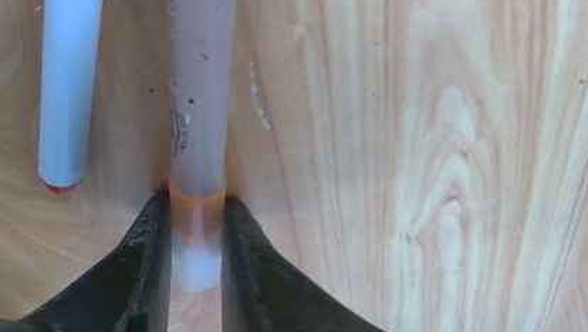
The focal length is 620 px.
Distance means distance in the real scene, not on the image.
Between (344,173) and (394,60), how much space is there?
0.109ft

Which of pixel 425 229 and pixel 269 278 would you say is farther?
pixel 425 229

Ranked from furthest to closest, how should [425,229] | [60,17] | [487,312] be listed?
[487,312] > [425,229] > [60,17]

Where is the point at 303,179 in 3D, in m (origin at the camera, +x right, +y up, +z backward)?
(0.002, -0.003, -0.141)

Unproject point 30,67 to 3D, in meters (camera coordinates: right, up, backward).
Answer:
(-0.051, 0.019, -0.113)

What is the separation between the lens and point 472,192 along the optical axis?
14.6 cm

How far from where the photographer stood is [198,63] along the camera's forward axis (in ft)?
0.346

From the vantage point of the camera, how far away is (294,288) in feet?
0.304

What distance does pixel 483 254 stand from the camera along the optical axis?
0.166 m

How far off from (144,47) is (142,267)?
1.61 inches

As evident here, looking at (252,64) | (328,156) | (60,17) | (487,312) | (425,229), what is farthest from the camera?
(487,312)

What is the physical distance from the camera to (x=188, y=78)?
0.108 metres

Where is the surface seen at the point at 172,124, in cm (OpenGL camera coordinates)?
(-2.4, 0.8, -12.1)

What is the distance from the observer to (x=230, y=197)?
141mm

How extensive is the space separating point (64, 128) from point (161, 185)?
0.109ft

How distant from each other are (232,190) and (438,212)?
0.049 metres

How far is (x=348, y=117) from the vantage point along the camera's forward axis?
0.126 meters

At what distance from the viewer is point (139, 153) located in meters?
0.133

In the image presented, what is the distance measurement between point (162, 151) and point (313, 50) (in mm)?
42

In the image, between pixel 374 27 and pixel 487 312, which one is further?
pixel 487 312

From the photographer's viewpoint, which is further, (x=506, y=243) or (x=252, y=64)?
(x=506, y=243)

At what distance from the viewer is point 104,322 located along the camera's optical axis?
0.074 meters

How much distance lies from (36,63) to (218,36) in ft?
0.124
